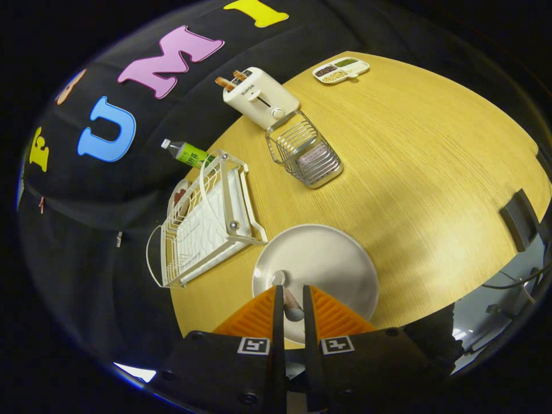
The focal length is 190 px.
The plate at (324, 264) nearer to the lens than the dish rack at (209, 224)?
yes

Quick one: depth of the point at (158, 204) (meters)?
0.907 m

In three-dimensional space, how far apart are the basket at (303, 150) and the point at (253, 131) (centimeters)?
35.2 cm

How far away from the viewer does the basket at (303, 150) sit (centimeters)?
21.2 cm

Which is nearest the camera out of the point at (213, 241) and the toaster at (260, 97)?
the toaster at (260, 97)

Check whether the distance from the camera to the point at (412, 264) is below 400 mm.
yes

